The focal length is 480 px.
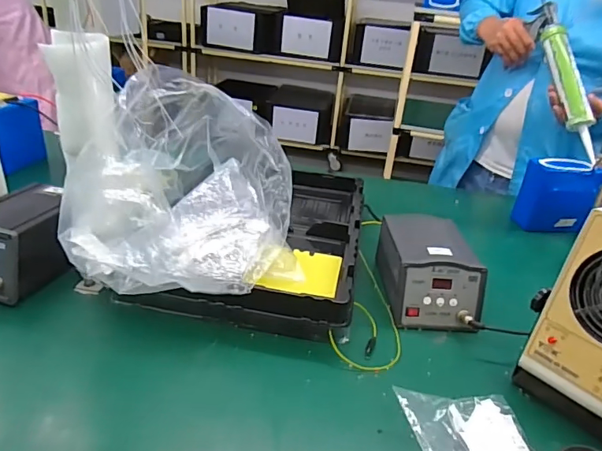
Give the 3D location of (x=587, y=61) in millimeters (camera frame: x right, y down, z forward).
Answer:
(622, -357, 1039)

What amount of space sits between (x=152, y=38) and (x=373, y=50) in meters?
1.209

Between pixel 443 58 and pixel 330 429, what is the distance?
2338 millimetres

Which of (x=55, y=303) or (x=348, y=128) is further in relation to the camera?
(x=348, y=128)

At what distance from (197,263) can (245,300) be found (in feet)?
0.268

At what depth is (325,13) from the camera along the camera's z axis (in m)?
2.656

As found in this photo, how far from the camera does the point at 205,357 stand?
2.069 ft

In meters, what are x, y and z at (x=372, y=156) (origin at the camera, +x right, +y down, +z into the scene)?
(0.408, -0.395, 2.739)

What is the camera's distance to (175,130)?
671 millimetres

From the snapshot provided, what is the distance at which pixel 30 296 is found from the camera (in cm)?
67.8

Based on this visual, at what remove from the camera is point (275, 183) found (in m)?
0.694

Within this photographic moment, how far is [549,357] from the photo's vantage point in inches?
22.09

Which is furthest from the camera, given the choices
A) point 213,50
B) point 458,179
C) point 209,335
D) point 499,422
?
point 213,50

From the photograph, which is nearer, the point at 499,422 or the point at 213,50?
the point at 499,422

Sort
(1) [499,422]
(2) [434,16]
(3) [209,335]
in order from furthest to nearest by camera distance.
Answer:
(2) [434,16], (3) [209,335], (1) [499,422]

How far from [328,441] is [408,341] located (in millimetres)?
208

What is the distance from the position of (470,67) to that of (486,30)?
1.395 m

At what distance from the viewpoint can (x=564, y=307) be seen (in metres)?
0.548

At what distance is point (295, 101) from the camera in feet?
9.220

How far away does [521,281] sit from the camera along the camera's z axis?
2.863 feet

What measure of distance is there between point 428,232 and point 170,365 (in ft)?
1.446

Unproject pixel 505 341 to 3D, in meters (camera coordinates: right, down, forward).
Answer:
(0.299, 0.169, 0.699)
